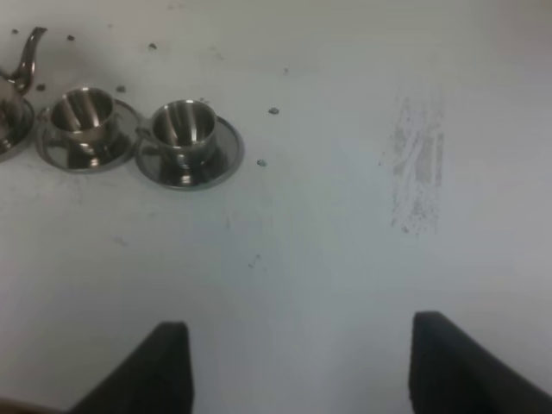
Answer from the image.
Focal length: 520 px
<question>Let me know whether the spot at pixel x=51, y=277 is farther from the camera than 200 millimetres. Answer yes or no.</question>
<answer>Yes</answer>
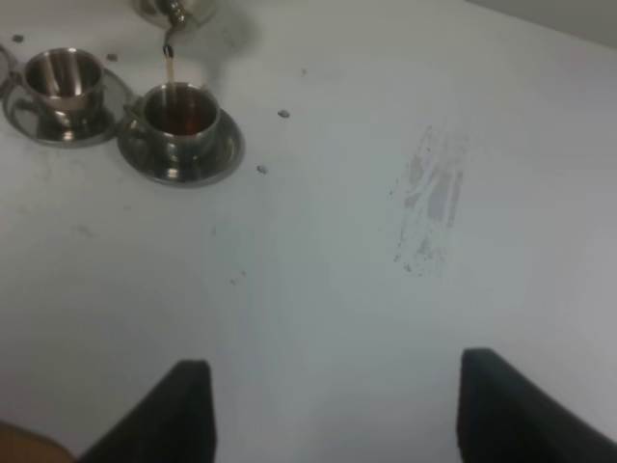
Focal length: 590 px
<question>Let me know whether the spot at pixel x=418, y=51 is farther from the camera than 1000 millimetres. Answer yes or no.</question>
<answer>No</answer>
